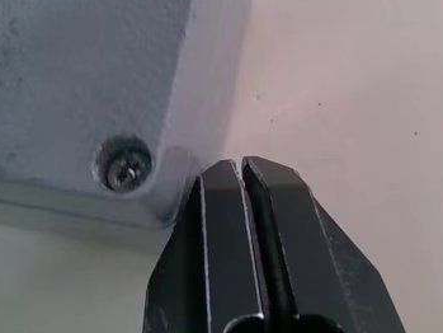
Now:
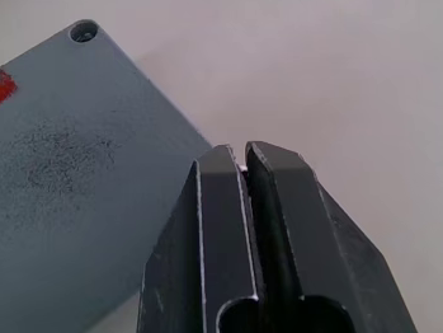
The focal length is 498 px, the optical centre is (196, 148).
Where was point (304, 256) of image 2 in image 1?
on the gripper
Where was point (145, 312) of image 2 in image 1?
on the gripper
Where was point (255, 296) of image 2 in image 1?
on the gripper
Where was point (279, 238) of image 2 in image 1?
on the gripper
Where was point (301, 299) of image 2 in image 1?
on the gripper
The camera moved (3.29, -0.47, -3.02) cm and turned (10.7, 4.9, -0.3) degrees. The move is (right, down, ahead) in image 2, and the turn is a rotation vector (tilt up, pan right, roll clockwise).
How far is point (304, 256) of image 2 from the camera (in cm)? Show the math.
In image 1: it moves with the camera, so can't triangulate
Depth by eye: about 6.4 cm
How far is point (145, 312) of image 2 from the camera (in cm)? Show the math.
In image 1: it moves with the camera, so can't triangulate
Depth by eye: about 6.3 cm
